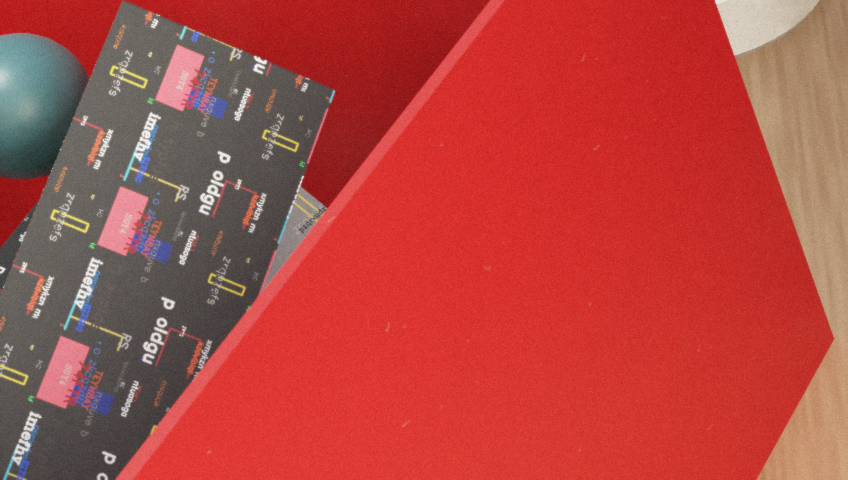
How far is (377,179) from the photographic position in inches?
23.78

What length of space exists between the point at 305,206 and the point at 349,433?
220mm

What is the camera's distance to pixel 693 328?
74.2 centimetres

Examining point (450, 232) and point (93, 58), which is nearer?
point (450, 232)

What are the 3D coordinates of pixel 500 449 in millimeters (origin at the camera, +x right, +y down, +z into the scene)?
(22, 60, 657)

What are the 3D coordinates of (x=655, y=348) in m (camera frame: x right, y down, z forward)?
(0.073, 0.034, 0.723)

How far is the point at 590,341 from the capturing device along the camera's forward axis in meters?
0.692

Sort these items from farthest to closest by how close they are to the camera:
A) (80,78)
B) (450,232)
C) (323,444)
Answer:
(80,78) → (450,232) → (323,444)

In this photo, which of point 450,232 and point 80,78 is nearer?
point 450,232

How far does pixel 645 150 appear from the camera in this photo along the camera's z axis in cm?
71.2

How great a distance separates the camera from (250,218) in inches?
27.64

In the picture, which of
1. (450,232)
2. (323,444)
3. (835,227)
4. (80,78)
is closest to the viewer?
(323,444)

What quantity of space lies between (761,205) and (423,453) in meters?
0.199

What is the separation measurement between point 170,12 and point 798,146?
0.840 ft

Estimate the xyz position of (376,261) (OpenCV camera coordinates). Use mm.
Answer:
(-13, 6, 606)

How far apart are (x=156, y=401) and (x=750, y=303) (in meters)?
0.213

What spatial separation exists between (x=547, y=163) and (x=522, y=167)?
13mm

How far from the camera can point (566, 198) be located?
2.222 feet

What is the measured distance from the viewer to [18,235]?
2.643ft

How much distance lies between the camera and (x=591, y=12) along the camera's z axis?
2.239ft

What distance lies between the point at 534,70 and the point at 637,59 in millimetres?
57

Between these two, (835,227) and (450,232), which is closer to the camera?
(450,232)

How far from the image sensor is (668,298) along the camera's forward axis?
2.389 feet
